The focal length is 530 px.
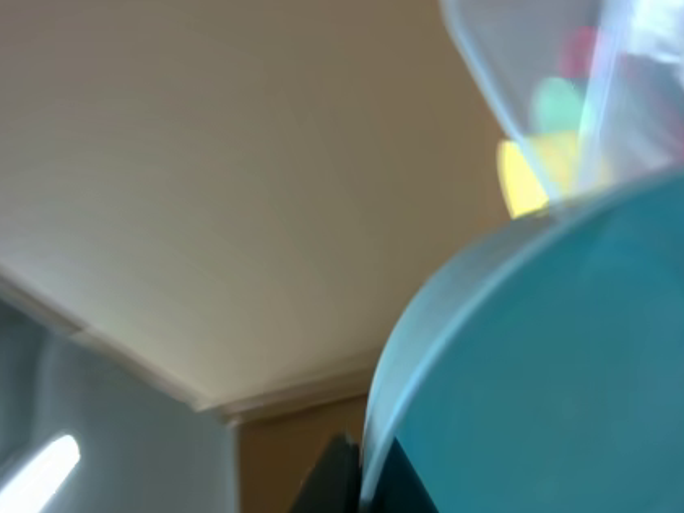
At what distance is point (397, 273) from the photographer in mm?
1009

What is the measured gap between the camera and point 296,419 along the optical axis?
1.25 meters

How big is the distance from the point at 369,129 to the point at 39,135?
1.295ft

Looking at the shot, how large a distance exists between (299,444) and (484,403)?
1191 millimetres

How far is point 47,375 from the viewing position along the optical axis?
2.78 metres

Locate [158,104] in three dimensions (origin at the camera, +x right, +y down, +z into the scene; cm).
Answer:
(-20.9, -17.4, 61.4)

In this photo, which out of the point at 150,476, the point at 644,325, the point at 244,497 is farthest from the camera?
the point at 150,476

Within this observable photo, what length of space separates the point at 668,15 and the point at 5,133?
0.65 meters

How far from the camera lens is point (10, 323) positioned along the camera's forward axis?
2.65 m

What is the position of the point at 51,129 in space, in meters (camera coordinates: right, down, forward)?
(-0.330, -0.145, 0.612)

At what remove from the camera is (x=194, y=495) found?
285.6 cm

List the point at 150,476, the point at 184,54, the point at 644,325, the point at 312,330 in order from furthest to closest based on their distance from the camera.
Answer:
1. the point at 150,476
2. the point at 312,330
3. the point at 184,54
4. the point at 644,325

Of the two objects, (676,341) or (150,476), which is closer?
(676,341)

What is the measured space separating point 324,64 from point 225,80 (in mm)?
115

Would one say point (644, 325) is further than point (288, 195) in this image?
No

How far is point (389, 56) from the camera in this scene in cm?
62.1

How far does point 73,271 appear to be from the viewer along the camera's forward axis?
826 millimetres

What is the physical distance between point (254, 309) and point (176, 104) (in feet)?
1.60

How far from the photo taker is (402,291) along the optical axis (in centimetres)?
106.2

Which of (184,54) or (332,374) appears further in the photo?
(332,374)

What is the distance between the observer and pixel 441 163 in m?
0.79

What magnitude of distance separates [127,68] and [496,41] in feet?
1.39

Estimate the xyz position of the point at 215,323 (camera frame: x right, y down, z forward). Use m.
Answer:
(-0.245, 0.132, 1.036)
